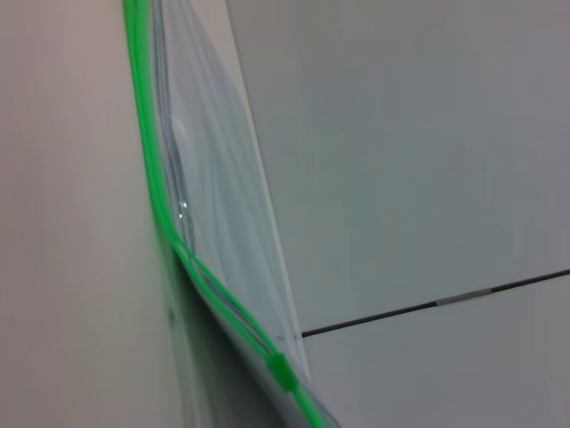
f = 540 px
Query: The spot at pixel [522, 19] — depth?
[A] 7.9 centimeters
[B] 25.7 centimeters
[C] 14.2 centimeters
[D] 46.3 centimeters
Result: D
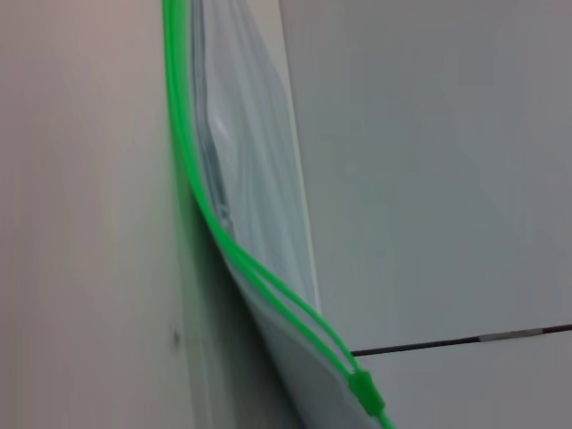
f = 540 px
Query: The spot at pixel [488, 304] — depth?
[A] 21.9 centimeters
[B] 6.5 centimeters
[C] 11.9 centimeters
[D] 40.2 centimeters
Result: D
